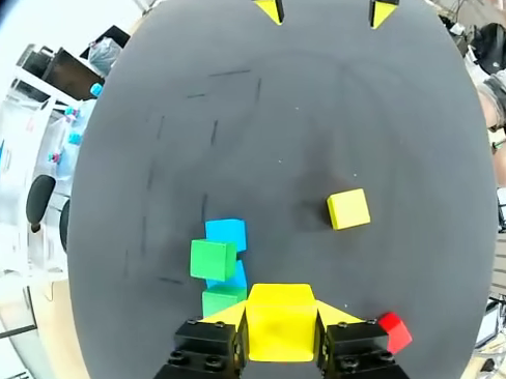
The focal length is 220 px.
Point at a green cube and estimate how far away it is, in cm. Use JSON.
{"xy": [214, 259], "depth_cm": 16.4}
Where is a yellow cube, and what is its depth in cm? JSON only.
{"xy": [281, 323], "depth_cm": 9.1}
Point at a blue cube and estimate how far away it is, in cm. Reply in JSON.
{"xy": [226, 233], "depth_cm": 19.3}
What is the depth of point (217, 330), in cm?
7.6
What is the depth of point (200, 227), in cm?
22.5
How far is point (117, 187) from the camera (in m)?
0.242
